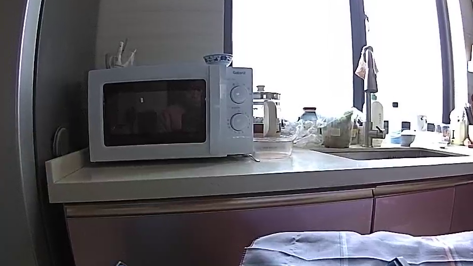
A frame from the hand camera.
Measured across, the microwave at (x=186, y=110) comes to 9 inches.
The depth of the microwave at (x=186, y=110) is 30 inches.
